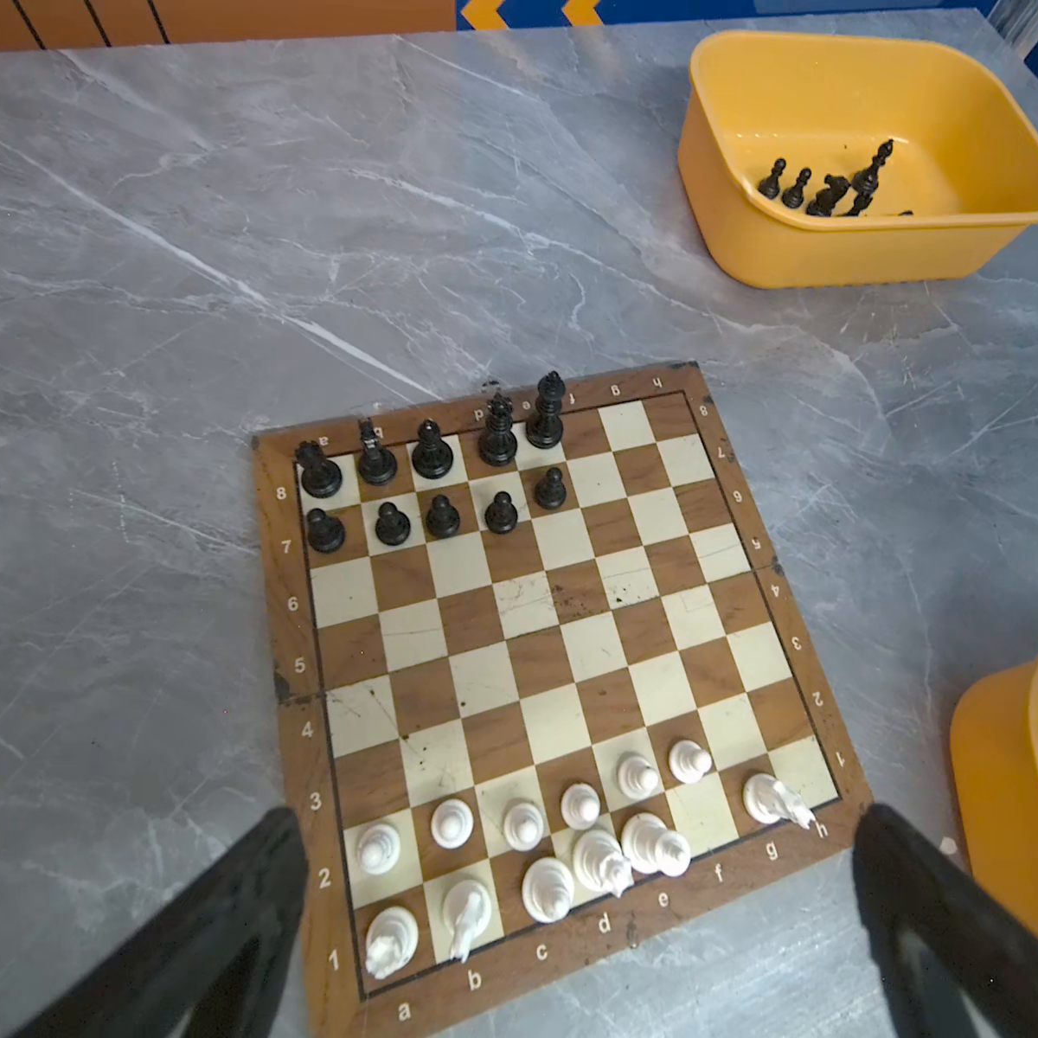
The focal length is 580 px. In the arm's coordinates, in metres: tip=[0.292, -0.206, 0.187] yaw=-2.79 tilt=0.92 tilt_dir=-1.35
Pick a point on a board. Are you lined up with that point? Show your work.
Board: at (562, 630)
Going straight down, the gripper lands at: (509, 822)
Gap right in the picture ≈ 0.021 m
Gap up in the picture ≈ 0.073 m
Picture right, in the arm's axes = (cos(yaw), sin(yaw)) = (cos(-2.79), sin(-2.79)) = (-0.939, -0.344)
Picture up, in the arm's axes = (-sin(yaw), cos(yaw)) = (0.344, -0.939)
Move = gap right × picture right + gap up × picture up = 0.021 × (-0.939, -0.344) + 0.073 × (0.344, -0.939) = (0.005, -0.076) m
New position = tip + move = (0.292, -0.206) + (0.005, -0.076) = (0.297, -0.282) m
Distance to move = √(0.005² + (-0.076)²) = 0.076 m
Lined up (within 0.02 m)? 0.076 ≥ 0.02, so no
